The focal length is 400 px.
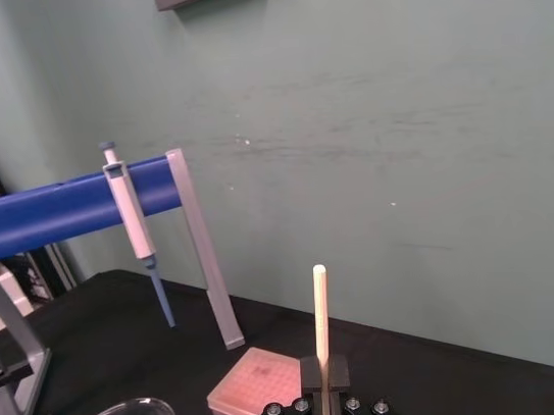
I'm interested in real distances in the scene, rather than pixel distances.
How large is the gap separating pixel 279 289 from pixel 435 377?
62.9 cm

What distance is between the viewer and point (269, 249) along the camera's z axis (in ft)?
3.280

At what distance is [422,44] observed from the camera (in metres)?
0.618

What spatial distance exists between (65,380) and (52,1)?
95.9cm

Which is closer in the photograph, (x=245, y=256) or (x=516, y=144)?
(x=516, y=144)

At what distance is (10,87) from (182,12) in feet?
2.796

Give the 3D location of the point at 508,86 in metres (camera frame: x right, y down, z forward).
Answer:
(0.340, -0.179, 0.575)

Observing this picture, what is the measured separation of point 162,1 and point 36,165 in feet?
3.203

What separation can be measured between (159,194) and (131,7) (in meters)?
0.613

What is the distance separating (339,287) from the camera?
923 millimetres

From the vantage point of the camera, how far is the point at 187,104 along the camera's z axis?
3.126 feet

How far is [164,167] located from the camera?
0.532m

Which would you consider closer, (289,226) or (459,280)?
(459,280)

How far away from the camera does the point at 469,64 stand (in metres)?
0.593

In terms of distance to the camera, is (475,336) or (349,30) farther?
(475,336)

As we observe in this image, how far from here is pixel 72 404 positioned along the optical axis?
52.7cm

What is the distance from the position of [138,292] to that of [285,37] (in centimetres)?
55.2

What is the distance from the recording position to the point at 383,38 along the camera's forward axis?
0.648m

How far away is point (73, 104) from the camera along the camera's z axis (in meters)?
1.211

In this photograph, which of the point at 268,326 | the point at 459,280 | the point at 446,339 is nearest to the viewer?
the point at 268,326

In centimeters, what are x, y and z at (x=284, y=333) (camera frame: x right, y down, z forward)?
(1.0, 18.2, 57.0)

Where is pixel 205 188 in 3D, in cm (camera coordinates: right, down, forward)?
(-18.0, -4.9, 103.6)

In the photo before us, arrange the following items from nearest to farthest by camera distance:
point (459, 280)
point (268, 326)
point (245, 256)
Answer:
point (268, 326) < point (459, 280) < point (245, 256)
